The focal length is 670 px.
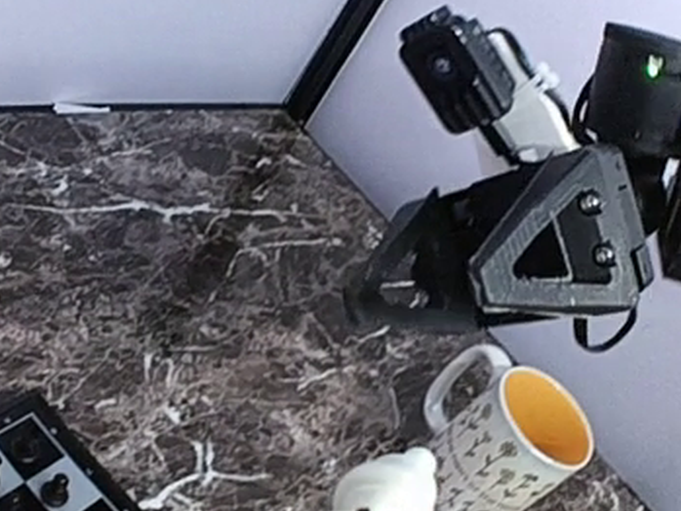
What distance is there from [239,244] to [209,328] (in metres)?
0.115

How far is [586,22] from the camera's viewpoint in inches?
26.37

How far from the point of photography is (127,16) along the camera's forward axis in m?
0.604

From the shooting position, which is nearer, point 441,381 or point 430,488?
point 430,488

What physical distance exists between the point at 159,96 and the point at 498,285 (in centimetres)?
59.7

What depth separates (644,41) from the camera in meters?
0.294

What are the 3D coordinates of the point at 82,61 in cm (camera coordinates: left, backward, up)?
(25.5, -61.1, 19.0)

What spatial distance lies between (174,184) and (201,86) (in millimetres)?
200

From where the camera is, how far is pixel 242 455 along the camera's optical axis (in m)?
0.442

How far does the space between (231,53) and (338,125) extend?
0.596 ft

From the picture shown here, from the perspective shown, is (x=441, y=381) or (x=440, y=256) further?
(x=441, y=381)

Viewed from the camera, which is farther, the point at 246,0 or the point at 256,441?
the point at 246,0

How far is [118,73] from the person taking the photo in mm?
656

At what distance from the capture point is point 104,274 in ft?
1.601

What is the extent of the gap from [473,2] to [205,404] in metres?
0.561

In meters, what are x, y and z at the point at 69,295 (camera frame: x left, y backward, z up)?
(0.194, -0.455, -0.031)

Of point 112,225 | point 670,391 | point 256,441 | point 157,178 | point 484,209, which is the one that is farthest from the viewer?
point 670,391

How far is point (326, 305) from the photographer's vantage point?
23.89 inches

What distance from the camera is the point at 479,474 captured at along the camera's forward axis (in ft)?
1.431

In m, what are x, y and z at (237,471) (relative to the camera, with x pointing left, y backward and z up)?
(0.067, -0.429, -0.144)

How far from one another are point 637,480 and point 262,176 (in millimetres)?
560

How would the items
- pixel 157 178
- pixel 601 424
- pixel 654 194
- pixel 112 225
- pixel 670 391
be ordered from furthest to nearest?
pixel 601 424
pixel 670 391
pixel 157 178
pixel 112 225
pixel 654 194

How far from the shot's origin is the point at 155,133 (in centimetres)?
65.5
